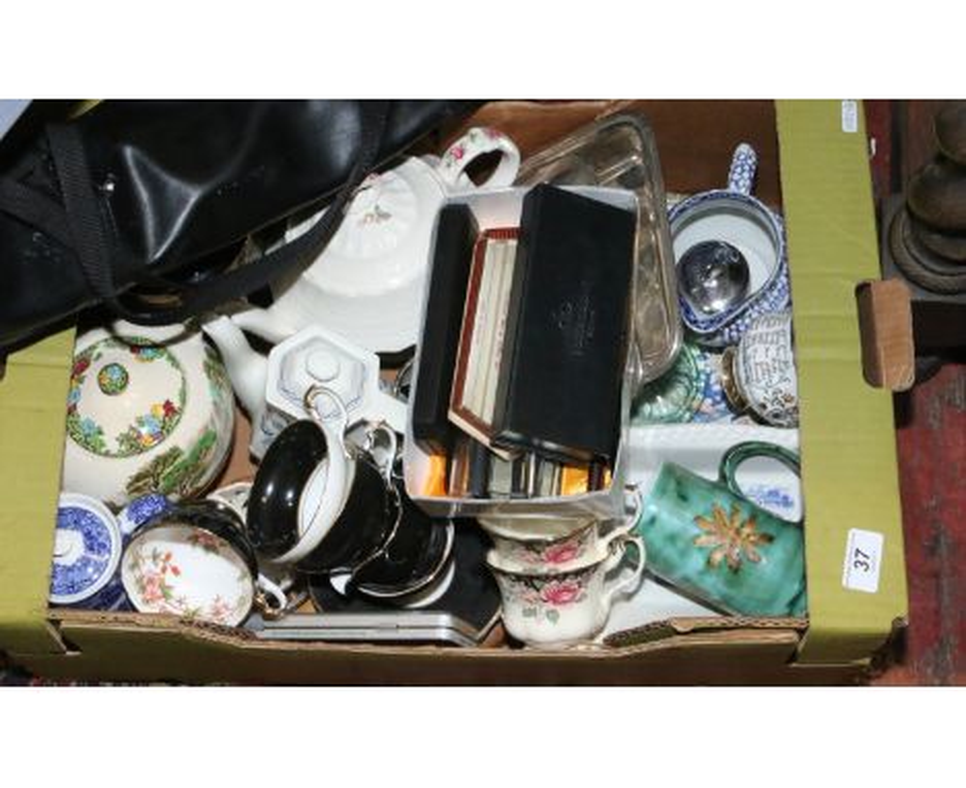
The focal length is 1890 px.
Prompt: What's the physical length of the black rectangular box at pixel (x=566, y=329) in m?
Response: About 0.16 meters.

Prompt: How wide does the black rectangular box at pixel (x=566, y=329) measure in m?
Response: About 0.08 meters.

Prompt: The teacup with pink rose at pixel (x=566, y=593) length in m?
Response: About 0.10 meters.

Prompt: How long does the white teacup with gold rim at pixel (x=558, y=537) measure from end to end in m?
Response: About 0.09 meters.

